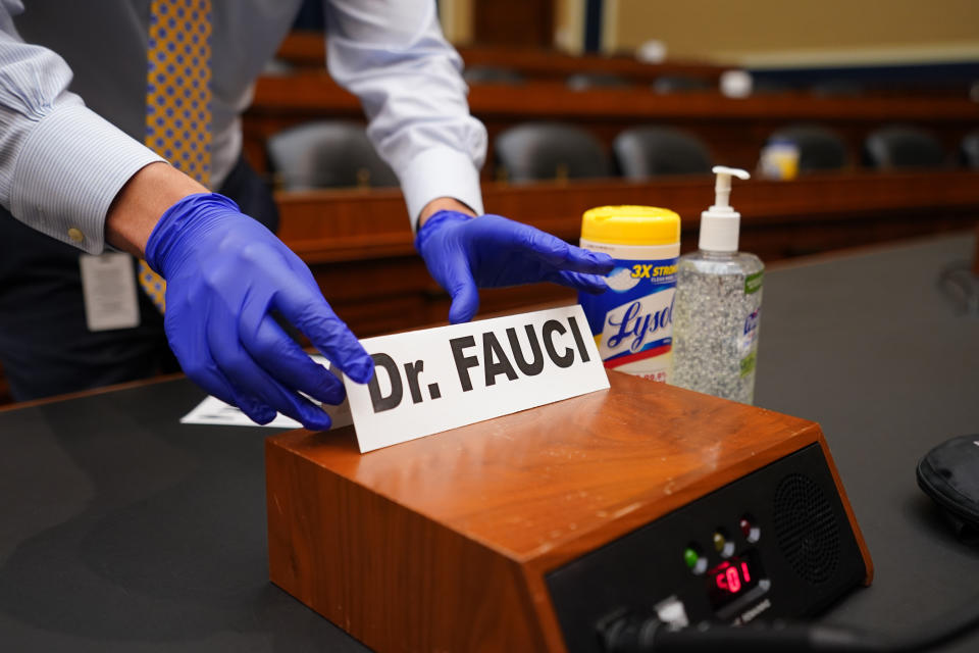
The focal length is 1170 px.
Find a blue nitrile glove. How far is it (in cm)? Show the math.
Pixel: (242, 309)
Edges: (166, 211), (327, 428)
Apparent span = √((327 - 166)² + (428 - 211)²) = 270 px
True span ≈ 21.8 cm
Distance from the camera = focal length · true span / apparent span = 1170 · 21.8 / 270 = 94.5 cm
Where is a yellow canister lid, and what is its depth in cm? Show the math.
Pixel: (631, 225)
Edges: (581, 223), (679, 227)
Apparent span = √((679 - 581)² + (227 - 223)²) = 98 px
True span ≈ 8.9 cm
Distance from the camera = focal length · true span / apparent span = 1170 · 8.9 / 98 = 106.3 cm
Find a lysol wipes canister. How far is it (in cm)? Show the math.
Pixel: (633, 288)
Edges: (631, 206), (639, 375)
Apparent span = √((639 - 631)² + (375 - 206)²) = 169 px
True span ≈ 15.6 cm
Distance from the camera = focal length · true span / apparent span = 1170 · 15.6 / 169 = 108.0 cm
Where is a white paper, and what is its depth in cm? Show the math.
Pixel: (472, 374)
Edges: (350, 405), (593, 344)
Apparent span = √((593 - 350)² + (405 - 344)²) = 251 px
True span ≈ 20.0 cm
Distance from the camera = focal length · true span / apparent span = 1170 · 20.0 / 251 = 93.2 cm
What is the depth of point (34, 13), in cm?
133.4
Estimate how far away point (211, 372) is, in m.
0.96
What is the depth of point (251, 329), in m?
0.93
